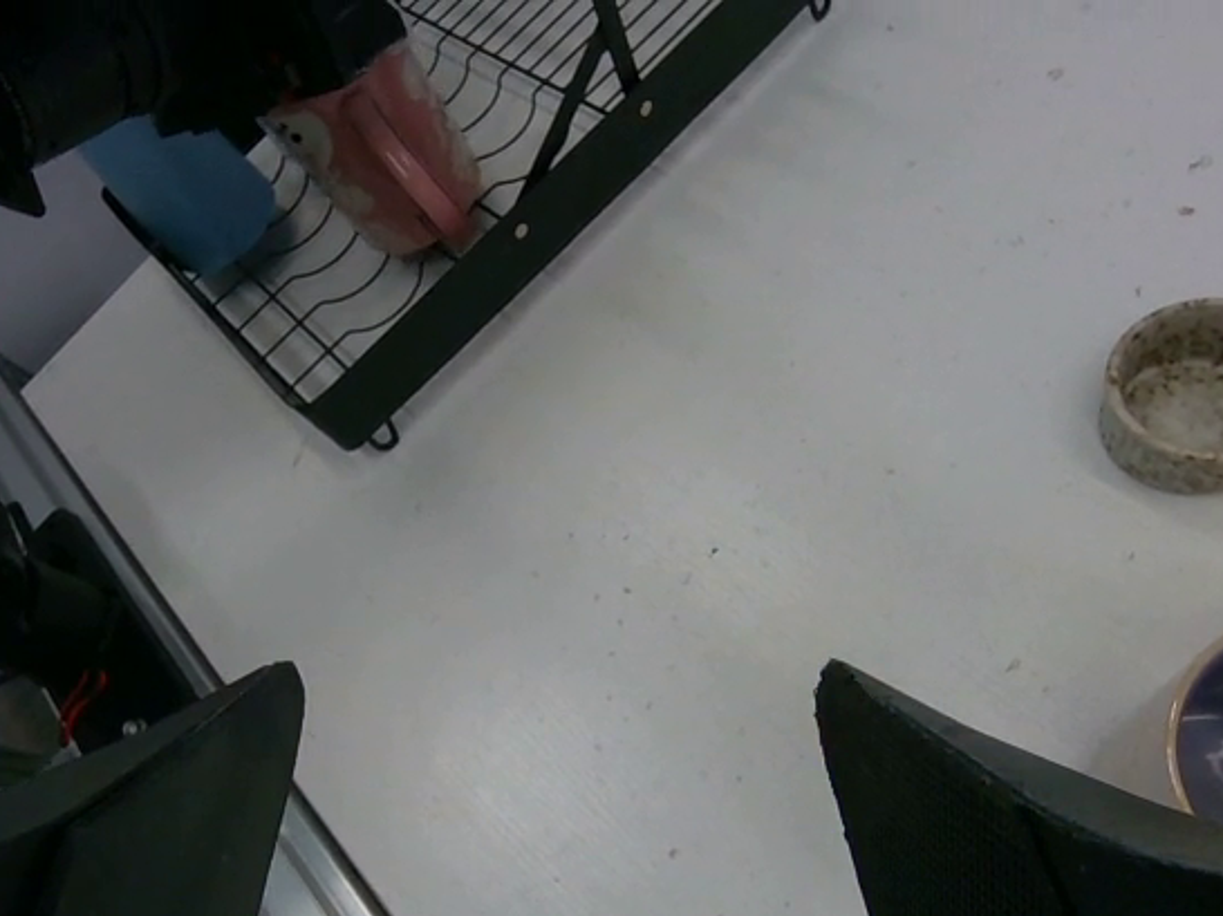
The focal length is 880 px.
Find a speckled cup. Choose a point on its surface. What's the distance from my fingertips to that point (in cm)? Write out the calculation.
Where the fingertips would meet: pixel (553, 657), depth: about 14.9 cm
Speckled cup: pixel (1183, 370), depth: about 37.0 cm
Ahead = object depth - fingertip depth = 37.0 - 14.9 = 22.1 cm
Right of the fingertips: about 26.6 cm
Down from the fingertips: about -9.5 cm
Distance = sqrt(ahead^2 + right^2 + down^2) = sqrt(22.1^2 + 26.6^2 + (-9.5)^2) = 35.9 cm
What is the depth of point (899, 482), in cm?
40.1
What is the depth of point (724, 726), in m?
0.388
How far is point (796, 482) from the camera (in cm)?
41.7
